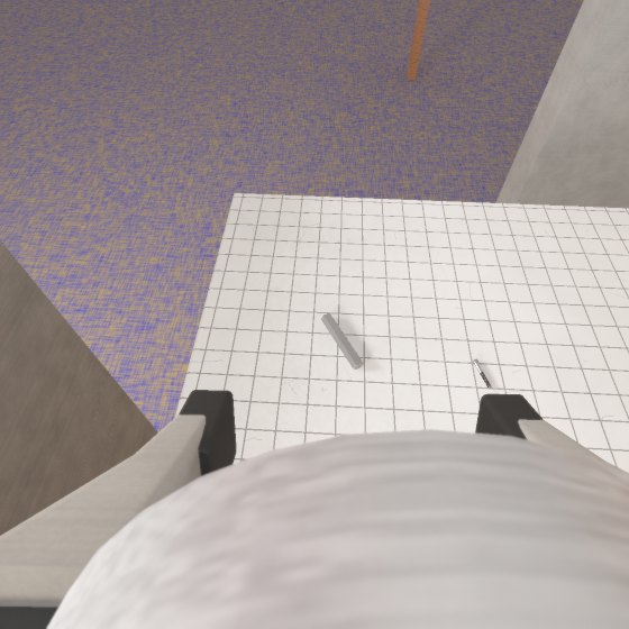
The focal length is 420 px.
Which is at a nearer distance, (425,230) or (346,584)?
(346,584)

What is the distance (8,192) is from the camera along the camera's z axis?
6.262 ft

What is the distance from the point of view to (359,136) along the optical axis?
7.160ft

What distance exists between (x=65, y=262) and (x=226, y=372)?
1642mm

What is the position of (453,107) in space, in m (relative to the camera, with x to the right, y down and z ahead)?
(0.776, -1.159, 2.356)

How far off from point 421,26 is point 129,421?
2.48 meters

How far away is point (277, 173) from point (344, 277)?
5.763 ft

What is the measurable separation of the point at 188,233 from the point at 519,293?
159.5 centimetres

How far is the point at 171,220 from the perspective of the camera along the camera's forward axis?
180.1 centimetres

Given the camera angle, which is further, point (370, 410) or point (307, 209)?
point (307, 209)

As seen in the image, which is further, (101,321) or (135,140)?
(135,140)

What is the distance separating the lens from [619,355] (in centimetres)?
32.5

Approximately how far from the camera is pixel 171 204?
6.105ft

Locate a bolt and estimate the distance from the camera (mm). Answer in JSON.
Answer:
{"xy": [481, 372], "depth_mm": 312}

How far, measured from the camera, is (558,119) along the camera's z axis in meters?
1.22

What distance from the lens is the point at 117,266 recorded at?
1644mm

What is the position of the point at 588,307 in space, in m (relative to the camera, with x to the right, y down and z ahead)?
(0.229, -0.006, 0.352)

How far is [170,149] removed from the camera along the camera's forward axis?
210.8cm
